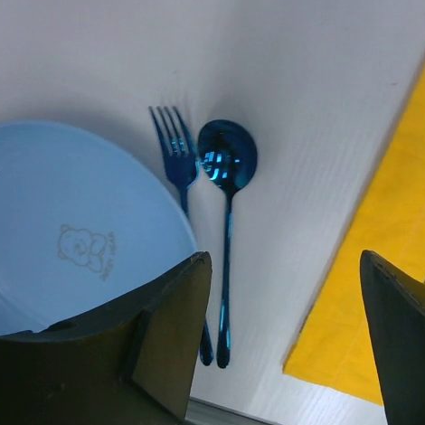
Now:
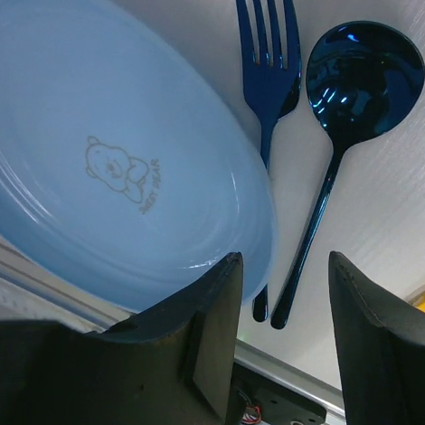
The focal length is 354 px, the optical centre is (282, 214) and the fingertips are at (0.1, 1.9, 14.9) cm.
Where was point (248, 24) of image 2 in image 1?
[162, 134]
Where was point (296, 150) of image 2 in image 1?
[203, 204]
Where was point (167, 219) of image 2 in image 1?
[122, 281]
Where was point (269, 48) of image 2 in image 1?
[176, 145]
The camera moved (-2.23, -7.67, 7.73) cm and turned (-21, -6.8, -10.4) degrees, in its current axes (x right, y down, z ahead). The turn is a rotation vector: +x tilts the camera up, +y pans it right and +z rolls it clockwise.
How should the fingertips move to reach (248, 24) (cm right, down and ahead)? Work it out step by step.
Same point in image 1: (162, 134)
Lens distortion: small
With the camera's turn undone = (162, 134) rotated by (21, 6.8, 10.4) degrees = (222, -37)
Shift in y = -37 - 24 = -61 px
Pixels from centre = -37 - 214 = -251 px
Depth = (focal length · move down - pixels from centre · move ahead) / shift = (354 · (-7.67) - (-251) · 7.73) / (-61) = (-2715.18 - (-1940.23)) / (-61) = -774.95 / (-61) = 12.7 cm
Right of the camera = (x - centre x) · depth / focal length = (248 - 282) · 12.7 / 354 = -1.2 cm
Down from the camera = (y - centre y) · depth / focal length = (24 - 214) · 12.7 / 354 = -6.8 cm
Offset = (right, down, depth) - fingertips = (-1.2, -6.8, 12.7) - (0.1, 1.9, 14.9) = (-1.3, -8.7, -2.2) cm
Is that point where the fingertips would close? no
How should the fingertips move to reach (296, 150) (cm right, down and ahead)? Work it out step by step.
Same point in image 1: (203, 204)
Lens distortion: small
With the camera's turn undone = (203, 204) rotated by (21, 6.8, 10.4) degrees = (257, 57)
Shift in y = 57 - 150 = -93 px
Pixels from centre = 57 - 214 = -157 px
Depth = (focal length · move down - pixels from centre · move ahead) / shift = (354 · (-7.67) - (-157) · 7.73) / (-93) = (-2715.18 - (-1213.61)) / (-93) = -1501.57 / (-93) = 16.1 cm
Right of the camera = (x - centre x) · depth / focal length = (296 - 282) · 16.1 / 354 = 0.6 cm
Down from the camera = (y - centre y) · depth / focal length = (150 - 214) · 16.1 / 354 = -2.9 cm
Offset = (right, down, depth) - fingertips = (0.6, -2.9, 16.1) - (0.1, 1.9, 14.9) = (0.5, -4.8, 1.2) cm
Is that point where the fingertips would close? no
